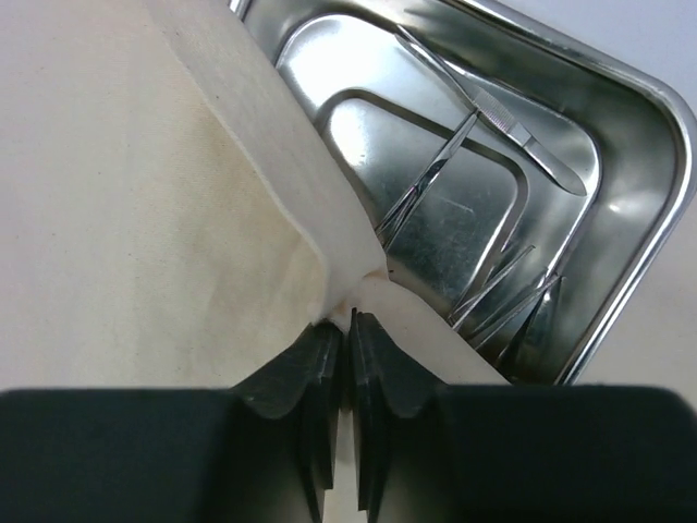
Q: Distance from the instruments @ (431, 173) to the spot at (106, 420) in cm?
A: 17.0 cm
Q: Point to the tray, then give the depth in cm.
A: (658, 184), 15.4 cm
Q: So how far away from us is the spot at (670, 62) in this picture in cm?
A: 15.5 cm
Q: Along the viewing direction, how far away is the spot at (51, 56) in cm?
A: 17.3 cm
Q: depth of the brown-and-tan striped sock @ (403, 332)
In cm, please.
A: I don't see a brown-and-tan striped sock.
